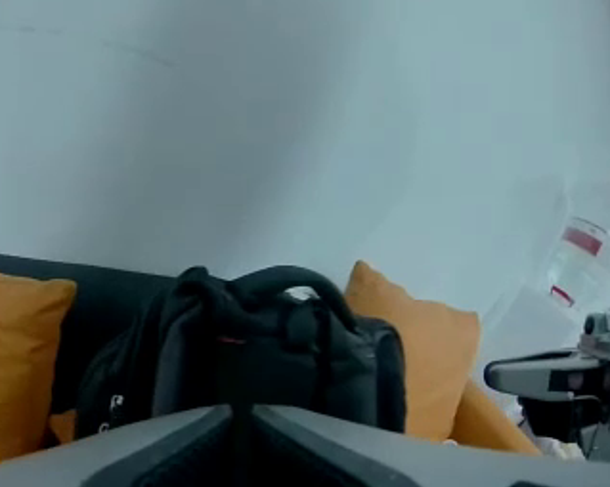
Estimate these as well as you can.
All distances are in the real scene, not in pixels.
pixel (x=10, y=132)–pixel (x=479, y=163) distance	88.1 cm
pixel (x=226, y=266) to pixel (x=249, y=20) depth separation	14.0 cm
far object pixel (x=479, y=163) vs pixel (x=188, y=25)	pixel (x=479, y=163)
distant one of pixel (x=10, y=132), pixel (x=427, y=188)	pixel (x=427, y=188)
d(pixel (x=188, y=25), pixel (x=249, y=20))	7.9 cm
